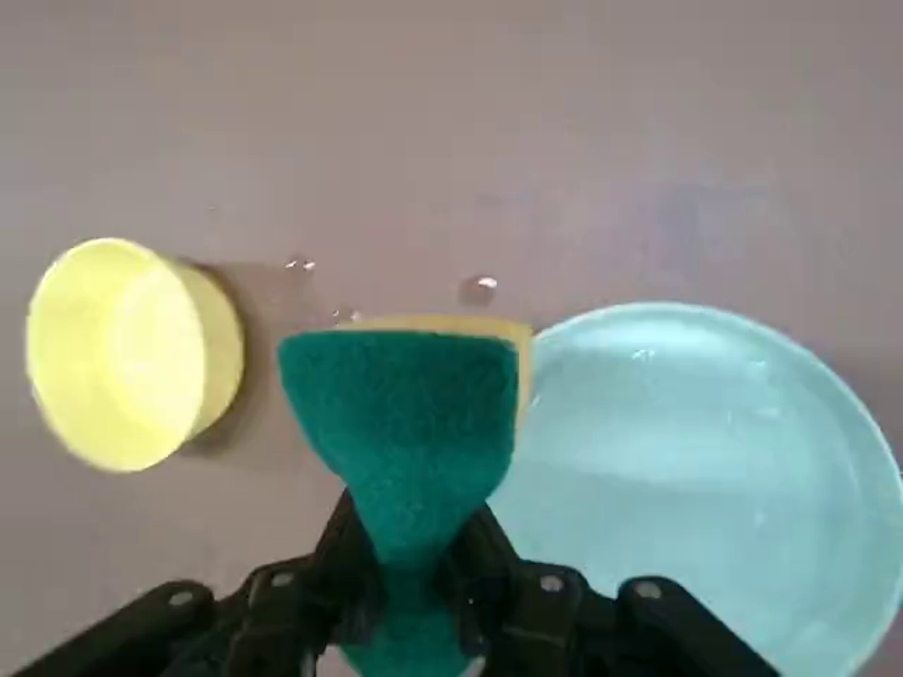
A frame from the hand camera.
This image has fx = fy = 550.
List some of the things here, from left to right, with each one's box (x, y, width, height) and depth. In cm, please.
1. yellow cup: [25, 238, 219, 234]; 32.1 cm
2. light blue plate: [491, 303, 412, 374]; 23.6 cm

